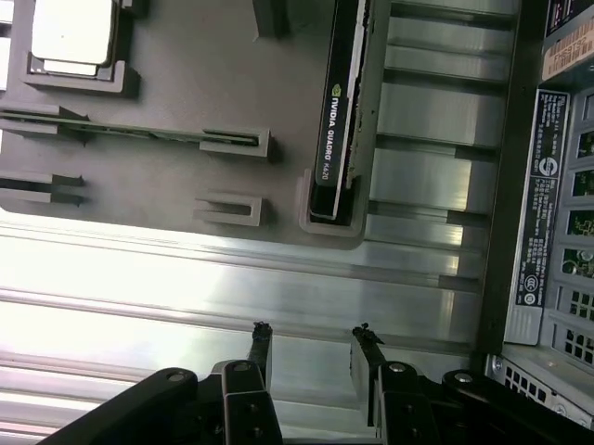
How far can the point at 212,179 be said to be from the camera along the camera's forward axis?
21.3 cm

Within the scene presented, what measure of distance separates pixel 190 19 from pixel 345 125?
0.446 ft

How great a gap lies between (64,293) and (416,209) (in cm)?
22.0

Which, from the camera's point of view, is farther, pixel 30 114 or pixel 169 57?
pixel 169 57

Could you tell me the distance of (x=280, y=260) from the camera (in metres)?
0.221

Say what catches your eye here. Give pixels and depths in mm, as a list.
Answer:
- case (544,203): 202 mm
- thin green card (121,130): 200 mm
- CPU (71,32): 196 mm
- gpu (335,111): 138 mm

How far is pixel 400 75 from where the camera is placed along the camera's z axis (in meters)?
0.218

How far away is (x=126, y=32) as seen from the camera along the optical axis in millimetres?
208

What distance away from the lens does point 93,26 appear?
195 millimetres

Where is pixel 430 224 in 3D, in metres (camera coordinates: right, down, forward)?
(0.081, -0.001, 0.219)

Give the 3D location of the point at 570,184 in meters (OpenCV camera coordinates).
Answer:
(0.148, -0.023, 0.195)

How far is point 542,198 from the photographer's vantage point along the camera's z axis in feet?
0.663

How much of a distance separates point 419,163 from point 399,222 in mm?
37

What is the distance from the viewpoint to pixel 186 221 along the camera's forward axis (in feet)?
0.698

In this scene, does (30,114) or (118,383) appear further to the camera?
(118,383)

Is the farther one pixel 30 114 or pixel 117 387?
pixel 117 387

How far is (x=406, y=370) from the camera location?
102 millimetres

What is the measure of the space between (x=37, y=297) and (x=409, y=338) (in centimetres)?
22.9
